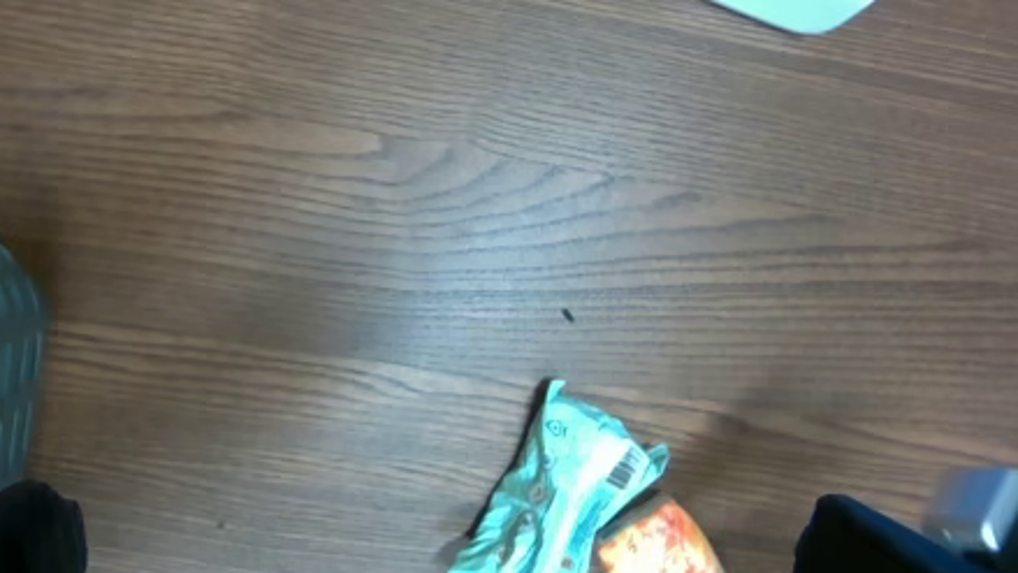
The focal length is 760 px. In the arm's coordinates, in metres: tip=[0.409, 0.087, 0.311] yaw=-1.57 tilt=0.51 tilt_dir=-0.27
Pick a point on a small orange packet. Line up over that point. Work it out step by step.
Small orange packet: at (657, 560)
Going straight down, the gripper lands at: (344, 341)
Offset right in the image ≈ 0.167 m
Offset up in the image ≈ -0.115 m
Image right, in the arm's axes = (cos(yaw), sin(yaw)) = (cos(-1.57), sin(-1.57)) = (0.001, -1.000)
Image up, in the arm's axes = (-sin(yaw), cos(yaw)) = (1.000, 0.001)
Move = offset right * image right + offset up * image up = 0.167 * (0.001, -1.000) + (-0.115) * (1.000, 0.001) = (-0.115, -0.167) m
New position = tip + move = (0.409, 0.087) + (-0.115, -0.167) = (0.294, -0.080) m
Length of the move = sqrt((-0.115)^2 + (-0.167)^2) = 0.203 m
Lined up before the move (within 0.02 m)? 0.203 >= 0.02, so no
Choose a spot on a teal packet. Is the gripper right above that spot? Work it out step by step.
Teal packet: at (580, 472)
Going straight down, the gripper lands at: (344, 341)
Offset right in the image ≈ 0.123 m
Offset up in the image ≈ -0.066 m
Image right, in the arm's axes = (cos(yaw), sin(yaw)) = (cos(-1.57), sin(-1.57)) = (0.001, -1.000)
Image up, in the arm's axes = (-sin(yaw), cos(yaw)) = (1.000, 0.001)
Move = offset right * image right + offset up * image up = 0.123 * (0.001, -1.000) + (-0.066) * (1.000, 0.001) = (-0.066, -0.123) m
New position = tip + move = (0.409, 0.087) + (-0.066, -0.123) = (0.343, -0.036) m
Length of the move = sqrt((-0.066)^2 + (-0.123)^2) = 0.140 m
Lined up (within 0.02 m)? 0.140 >= 0.02, so no
